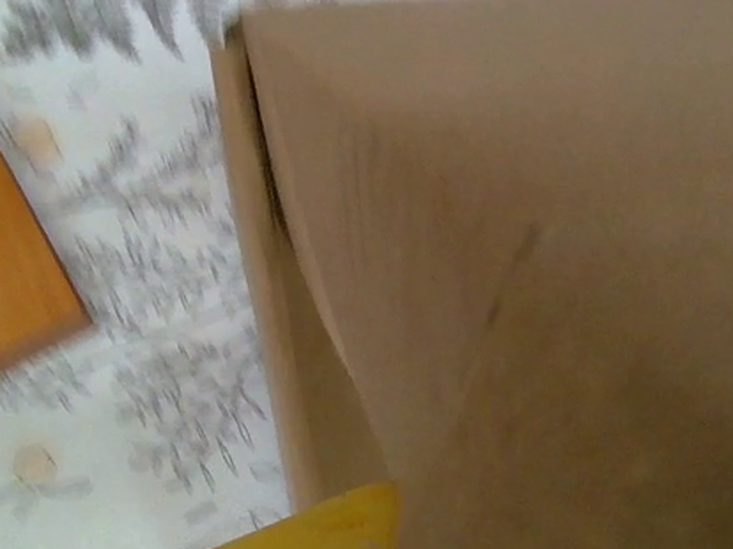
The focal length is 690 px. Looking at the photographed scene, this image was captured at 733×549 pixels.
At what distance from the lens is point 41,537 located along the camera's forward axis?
0.567ft

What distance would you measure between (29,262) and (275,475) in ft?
0.273

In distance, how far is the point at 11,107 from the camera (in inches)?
8.14

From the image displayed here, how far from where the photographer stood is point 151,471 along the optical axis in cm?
18.1

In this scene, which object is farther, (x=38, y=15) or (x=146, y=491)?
(x=38, y=15)

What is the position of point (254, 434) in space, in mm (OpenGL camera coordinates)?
(-30, -43, -188)

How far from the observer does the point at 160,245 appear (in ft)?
0.659

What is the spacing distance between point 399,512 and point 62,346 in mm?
136

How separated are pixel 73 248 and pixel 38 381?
38mm

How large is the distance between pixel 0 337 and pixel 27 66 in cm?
9.1

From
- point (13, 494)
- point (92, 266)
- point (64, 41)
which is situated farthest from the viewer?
point (64, 41)

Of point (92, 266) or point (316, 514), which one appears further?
point (92, 266)

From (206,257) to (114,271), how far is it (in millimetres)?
25

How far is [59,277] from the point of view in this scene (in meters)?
0.176

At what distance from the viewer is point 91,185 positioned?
8.00 inches

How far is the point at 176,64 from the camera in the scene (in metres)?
0.220

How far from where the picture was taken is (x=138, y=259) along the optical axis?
19.8 cm

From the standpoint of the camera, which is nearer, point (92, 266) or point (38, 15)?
point (92, 266)

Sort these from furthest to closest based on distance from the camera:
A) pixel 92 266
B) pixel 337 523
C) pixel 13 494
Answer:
pixel 92 266, pixel 13 494, pixel 337 523

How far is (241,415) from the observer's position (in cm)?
19.0

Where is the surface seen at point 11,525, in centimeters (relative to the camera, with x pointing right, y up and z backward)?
(-8.7, -6.1, -17.3)

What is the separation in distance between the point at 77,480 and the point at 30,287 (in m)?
0.050

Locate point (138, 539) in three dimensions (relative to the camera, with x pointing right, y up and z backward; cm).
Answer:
(-5.7, -6.6, -17.6)
